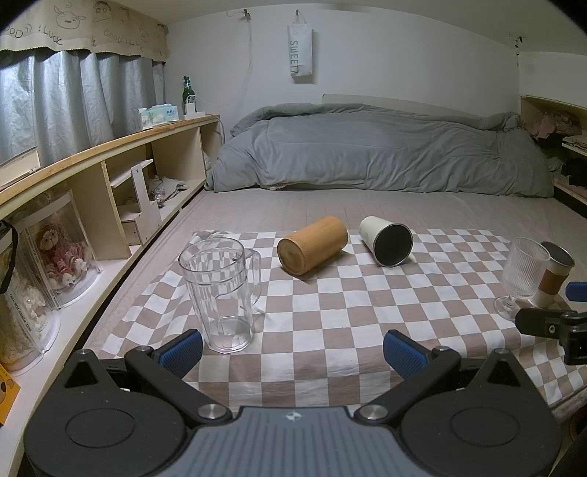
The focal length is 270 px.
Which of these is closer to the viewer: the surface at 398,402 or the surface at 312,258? the surface at 398,402
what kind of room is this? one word Bedroom
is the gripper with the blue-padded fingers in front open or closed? Open, fingers spread apart
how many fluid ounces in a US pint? 16 fluid ounces
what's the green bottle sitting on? The green bottle is on top of the wooden shelf unit by the curtain.
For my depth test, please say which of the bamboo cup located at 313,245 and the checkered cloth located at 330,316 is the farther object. the bamboo cup
